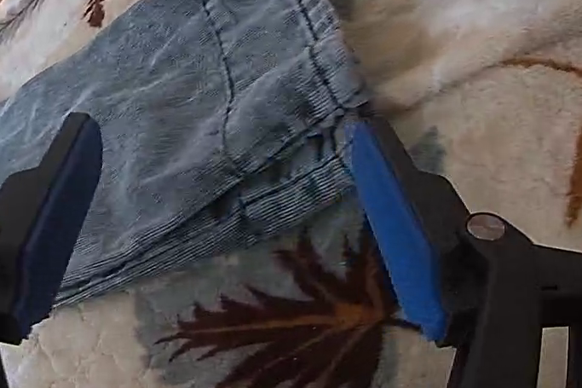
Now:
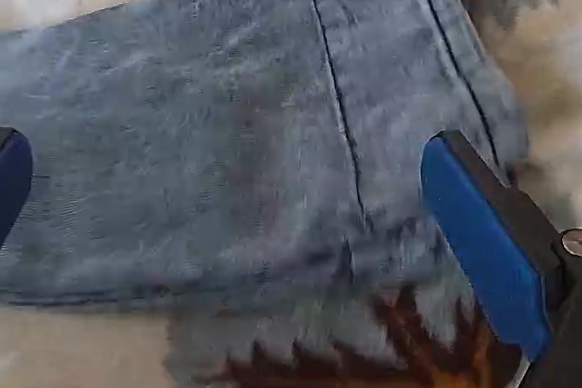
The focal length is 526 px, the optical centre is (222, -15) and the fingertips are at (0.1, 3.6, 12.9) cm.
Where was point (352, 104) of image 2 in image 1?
[240, 88]
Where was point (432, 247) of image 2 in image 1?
[308, 188]
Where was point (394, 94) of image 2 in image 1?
[271, 72]
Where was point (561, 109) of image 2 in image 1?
[416, 54]
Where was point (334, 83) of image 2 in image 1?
[228, 75]
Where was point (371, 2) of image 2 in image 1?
[251, 1]
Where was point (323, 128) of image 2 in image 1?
[219, 112]
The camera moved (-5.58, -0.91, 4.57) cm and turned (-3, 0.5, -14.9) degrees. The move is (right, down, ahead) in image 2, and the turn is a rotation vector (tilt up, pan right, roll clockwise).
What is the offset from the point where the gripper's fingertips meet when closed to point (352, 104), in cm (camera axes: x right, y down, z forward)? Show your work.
Match in image 1: (240, 88)
Lens distortion: small
Without the rotation = (240, 88) rotated by (3, -0.5, 14.9) degrees = (212, 61)
Shift in x = 212 - 352 = -140 px
Pixels from centre = 212 - 222 = -10 px
Depth = (focal length × move right - pixels from centre × move ahead) / shift = (526 × (-5.58) - (-10) × 4.57) / (-140) = (-2935.08 - (-45.7)) / (-140) = -2889.38 / (-140) = 20.6 cm
Right of the camera ≈ 5.3 cm
Down from the camera ≈ 4.8 cm
Offset = (right, down, depth) - fingertips = (5.3, 4.8, 20.6) - (0.1, 3.6, 12.9) = (5.2, 1.2, 7.7) cm
Between the fingers? no
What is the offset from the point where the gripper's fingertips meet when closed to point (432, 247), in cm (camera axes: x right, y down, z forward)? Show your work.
Match in image 1: (308, 188)
Lens distortion: too large to triangulate
Depth ≈ 14.4 cm
Right of the camera ≈ 6.8 cm
Down from the camera ≈ 8.4 cm
Offset = (right, down, depth) - fingertips = (6.8, 8.4, 14.4) - (0.1, 3.6, 12.9) = (6.7, 4.8, 1.5) cm
Between the fingers? no
